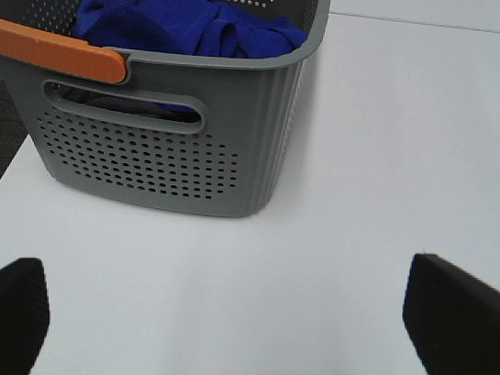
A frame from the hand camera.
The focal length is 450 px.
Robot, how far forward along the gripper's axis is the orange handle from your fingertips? Roughly 0.201 metres.
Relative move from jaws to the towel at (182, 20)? Move the gripper 0.041 metres to the left, 0.050 metres up and 0.403 metres forward.
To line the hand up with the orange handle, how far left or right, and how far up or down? Roughly 0.118 metres to the left and 0.042 metres up.
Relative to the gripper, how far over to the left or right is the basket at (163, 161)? 0.048 metres to the left.
